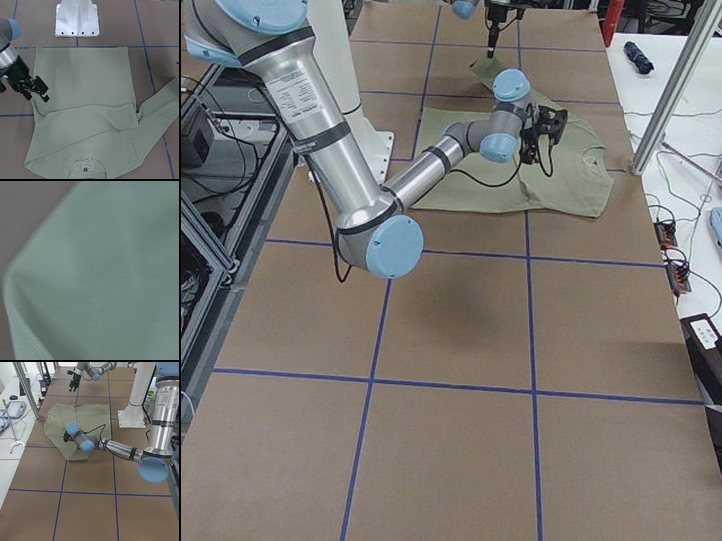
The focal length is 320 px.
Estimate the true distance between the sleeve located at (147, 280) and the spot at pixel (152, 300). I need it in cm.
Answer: 1.5
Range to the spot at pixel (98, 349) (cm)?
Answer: 21.7
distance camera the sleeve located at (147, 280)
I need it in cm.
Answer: 23.1
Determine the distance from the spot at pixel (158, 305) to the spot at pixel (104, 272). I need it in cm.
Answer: 4.7
